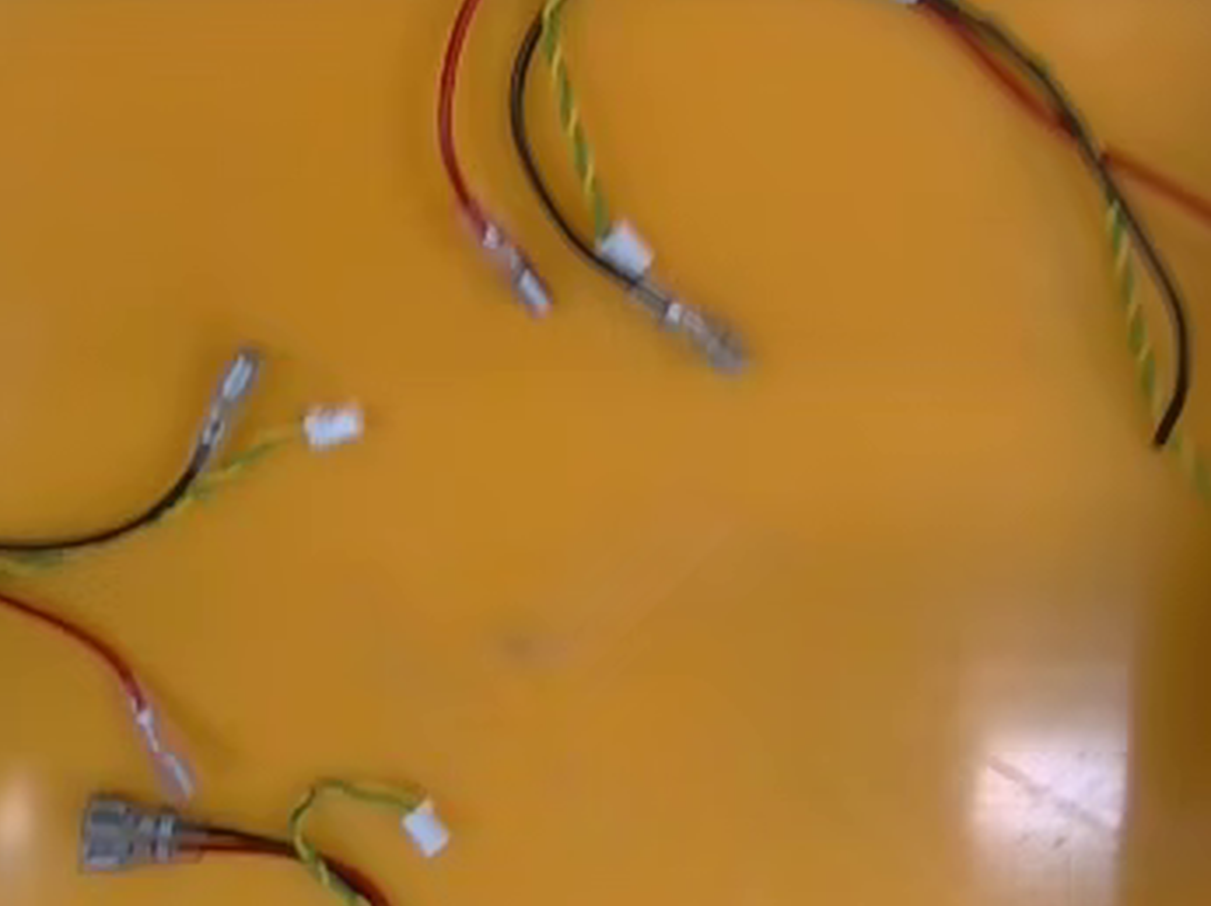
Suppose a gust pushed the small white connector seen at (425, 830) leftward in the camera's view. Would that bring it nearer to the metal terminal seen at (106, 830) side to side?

yes

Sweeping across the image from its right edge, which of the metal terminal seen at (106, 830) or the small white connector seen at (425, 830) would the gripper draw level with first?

the small white connector

